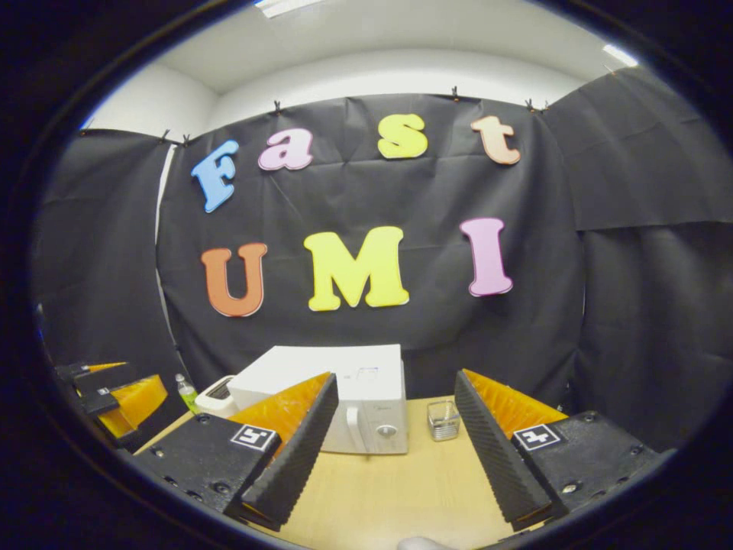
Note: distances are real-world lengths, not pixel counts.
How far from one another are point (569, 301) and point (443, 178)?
2.453 ft

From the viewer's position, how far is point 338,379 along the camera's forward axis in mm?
533

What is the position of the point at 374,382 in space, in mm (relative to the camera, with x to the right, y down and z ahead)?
(14, 278, 507)

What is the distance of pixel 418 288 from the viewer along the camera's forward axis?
83.9 cm

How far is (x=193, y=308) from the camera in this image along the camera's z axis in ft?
3.00

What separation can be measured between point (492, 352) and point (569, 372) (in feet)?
1.53

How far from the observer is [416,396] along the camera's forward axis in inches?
33.37

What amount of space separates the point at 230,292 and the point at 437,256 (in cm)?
83.3

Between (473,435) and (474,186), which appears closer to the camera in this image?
(473,435)

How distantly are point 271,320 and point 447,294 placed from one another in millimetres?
678

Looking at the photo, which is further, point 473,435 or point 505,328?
point 505,328

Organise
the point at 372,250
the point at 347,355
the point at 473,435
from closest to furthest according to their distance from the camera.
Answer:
the point at 473,435
the point at 347,355
the point at 372,250

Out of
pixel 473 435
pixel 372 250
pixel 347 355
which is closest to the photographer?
pixel 473 435

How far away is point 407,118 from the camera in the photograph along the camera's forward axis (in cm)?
80.0

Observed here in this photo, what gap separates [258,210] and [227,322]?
54.6 centimetres

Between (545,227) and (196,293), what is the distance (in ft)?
4.93

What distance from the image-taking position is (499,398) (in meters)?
0.09

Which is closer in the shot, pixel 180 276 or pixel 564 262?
pixel 564 262

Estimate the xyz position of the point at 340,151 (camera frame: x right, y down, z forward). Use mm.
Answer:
(-112, -552, 844)

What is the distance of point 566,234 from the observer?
0.70 meters

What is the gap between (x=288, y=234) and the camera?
2.846 feet

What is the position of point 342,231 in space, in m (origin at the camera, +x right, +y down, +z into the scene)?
(-0.089, -0.177, 0.866)

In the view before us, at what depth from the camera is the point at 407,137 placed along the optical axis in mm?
808
